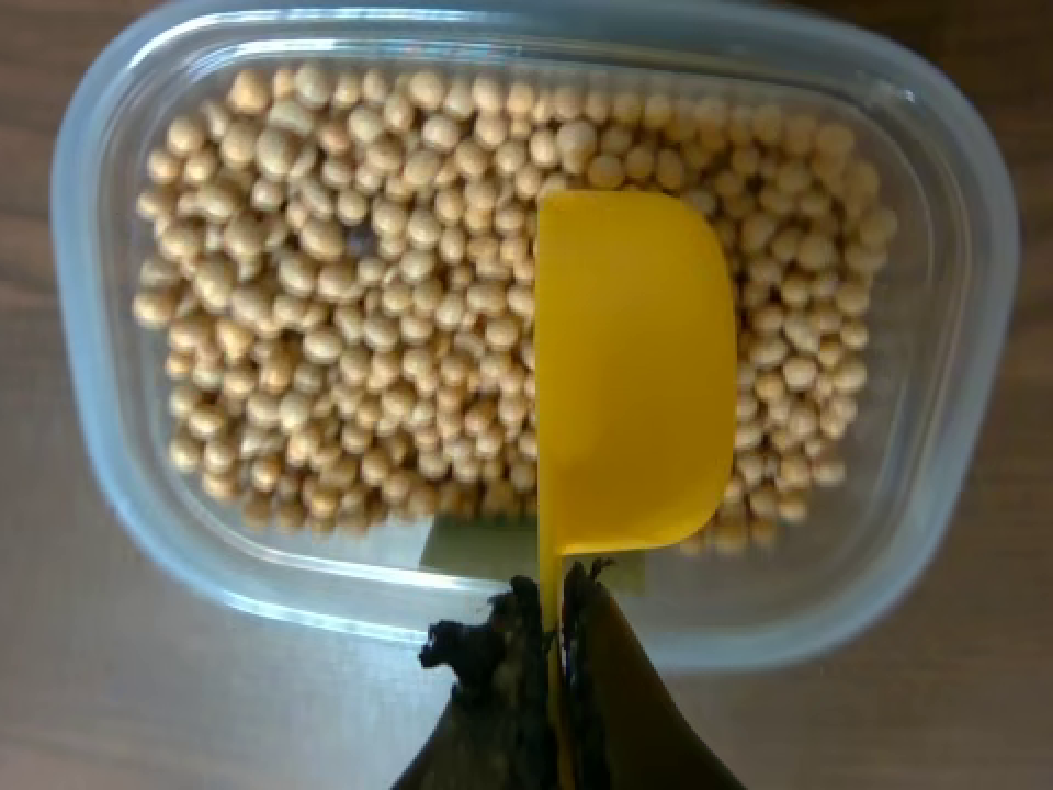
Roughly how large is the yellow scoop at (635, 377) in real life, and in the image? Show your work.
Real size ≈ 5.4 cm
Opposite edges: (635, 194), (635, 547)
Size in pixels = 547 − 194 = 353 px
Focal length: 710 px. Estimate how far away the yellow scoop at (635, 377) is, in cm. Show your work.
Depth = focal length × real size ÷ size in pixels = 710 × 5.4 ÷ 353 = 10.9 cm
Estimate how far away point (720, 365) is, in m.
0.11
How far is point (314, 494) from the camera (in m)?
0.15
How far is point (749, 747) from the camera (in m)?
0.24
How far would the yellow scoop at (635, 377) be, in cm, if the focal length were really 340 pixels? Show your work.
Depth = focal length × real size ÷ size in pixels = 340 × 5.4 ÷ 353 = 5.2 cm
